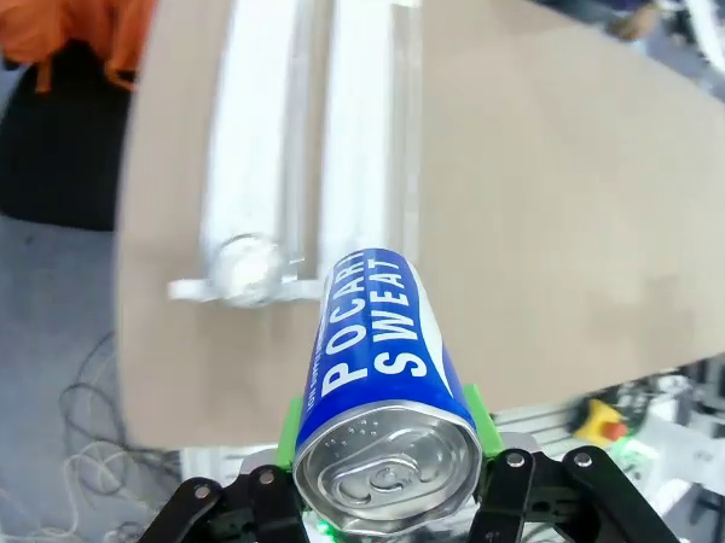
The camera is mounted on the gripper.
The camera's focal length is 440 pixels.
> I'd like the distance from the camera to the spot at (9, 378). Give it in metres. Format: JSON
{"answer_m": 1.054}
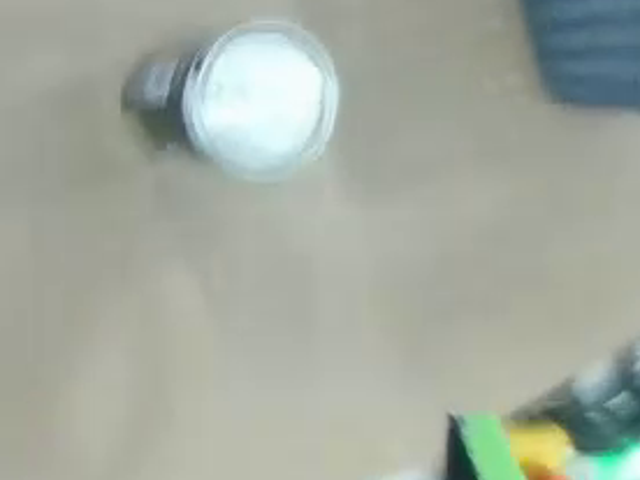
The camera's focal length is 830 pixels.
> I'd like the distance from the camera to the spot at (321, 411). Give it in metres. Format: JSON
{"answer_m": 0.478}
